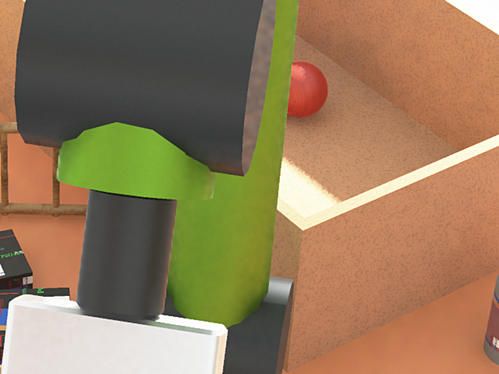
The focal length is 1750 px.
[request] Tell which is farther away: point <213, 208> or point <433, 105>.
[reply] It would be point <433, 105>.
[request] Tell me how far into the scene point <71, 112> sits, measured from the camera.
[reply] It's roughly 2.9 feet from the lens.
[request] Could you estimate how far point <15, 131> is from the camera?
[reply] Around 5.7 feet.
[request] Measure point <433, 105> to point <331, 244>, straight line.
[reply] Around 1.4 feet, point to point.
